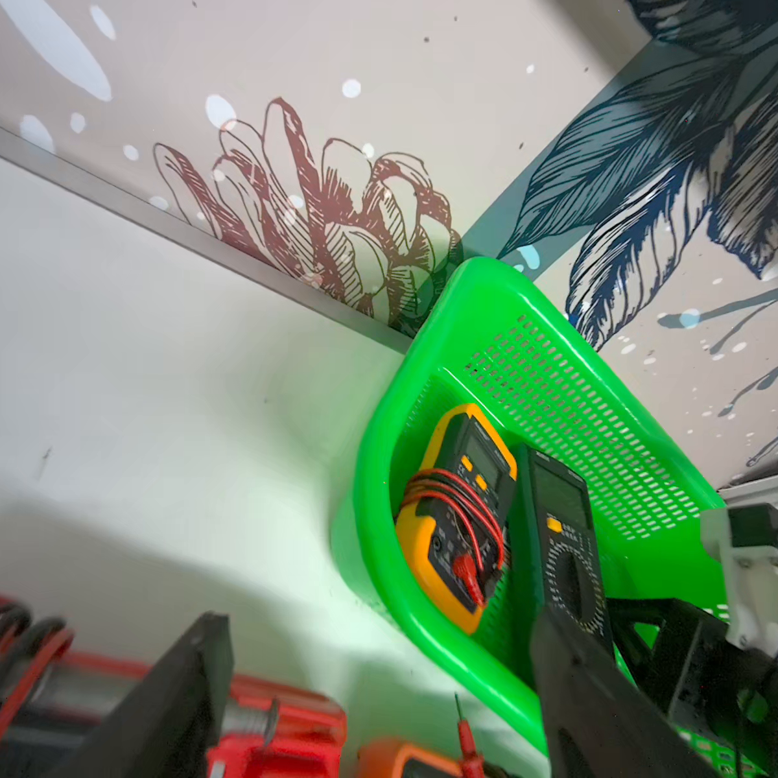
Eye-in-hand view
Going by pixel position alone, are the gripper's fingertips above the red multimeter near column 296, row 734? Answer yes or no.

Yes.

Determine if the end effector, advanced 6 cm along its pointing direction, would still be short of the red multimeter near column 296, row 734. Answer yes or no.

No.

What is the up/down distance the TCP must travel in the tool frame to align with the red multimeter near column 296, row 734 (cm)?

Down 10.3 cm.

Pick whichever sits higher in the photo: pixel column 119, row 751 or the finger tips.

The finger tips.

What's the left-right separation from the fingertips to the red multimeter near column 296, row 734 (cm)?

Left 3.4 cm.

